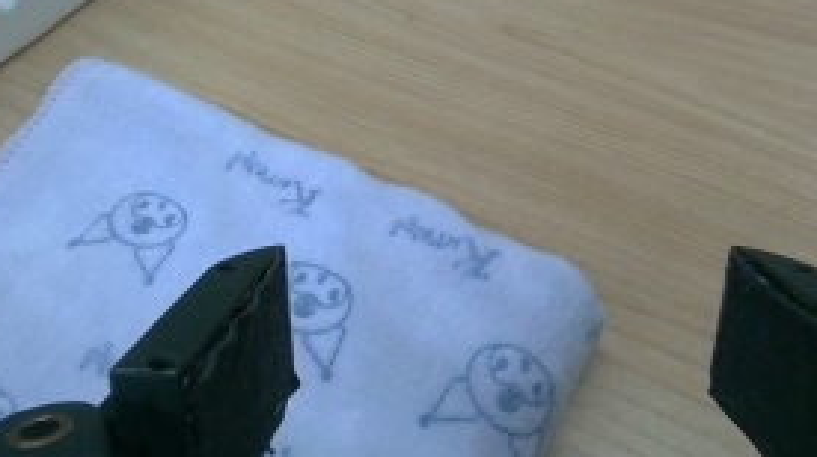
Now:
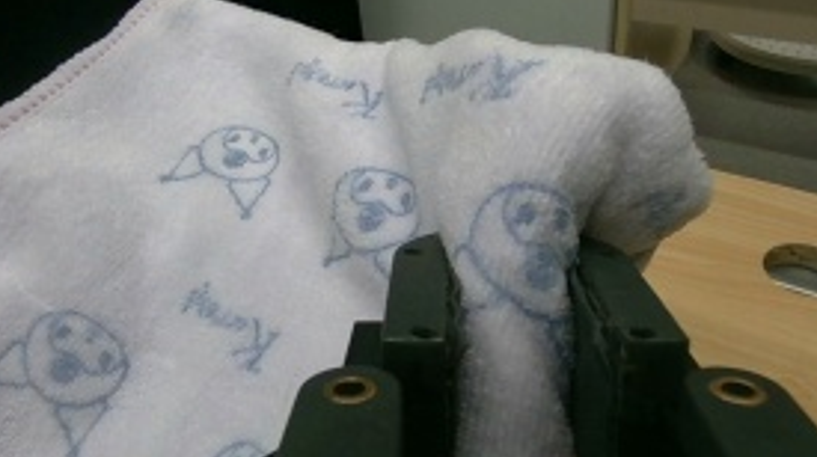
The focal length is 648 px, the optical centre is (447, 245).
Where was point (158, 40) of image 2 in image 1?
moved
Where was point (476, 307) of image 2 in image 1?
moved
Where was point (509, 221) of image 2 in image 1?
moved
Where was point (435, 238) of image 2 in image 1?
moved
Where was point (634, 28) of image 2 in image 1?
out of view
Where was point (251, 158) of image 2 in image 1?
moved
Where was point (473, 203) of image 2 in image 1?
moved
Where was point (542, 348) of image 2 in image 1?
moved
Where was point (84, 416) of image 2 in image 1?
out of view
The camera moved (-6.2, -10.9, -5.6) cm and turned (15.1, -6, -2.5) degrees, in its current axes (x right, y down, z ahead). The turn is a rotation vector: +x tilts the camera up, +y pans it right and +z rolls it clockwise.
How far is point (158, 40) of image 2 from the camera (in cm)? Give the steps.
In image 1: it moved, so can't triangulate
Estimated depth ≈ 16.8 cm
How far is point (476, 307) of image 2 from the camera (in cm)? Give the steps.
In image 1: it moved, so can't triangulate
Estimated depth ≈ 8.8 cm
